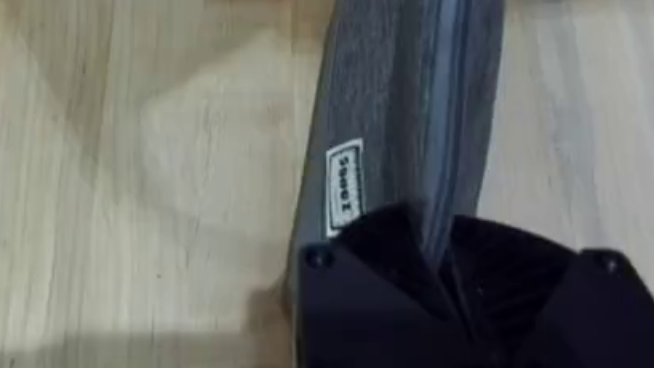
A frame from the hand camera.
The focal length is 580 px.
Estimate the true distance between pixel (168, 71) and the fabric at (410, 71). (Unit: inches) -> Around 5.8 in.
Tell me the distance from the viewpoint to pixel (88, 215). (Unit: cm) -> About 25.7 cm.
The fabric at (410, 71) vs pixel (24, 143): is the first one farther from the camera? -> no
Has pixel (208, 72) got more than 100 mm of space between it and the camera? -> yes
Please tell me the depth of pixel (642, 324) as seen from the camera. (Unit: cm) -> Maybe 12.2 cm.
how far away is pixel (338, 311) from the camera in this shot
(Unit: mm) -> The depth is 124 mm.
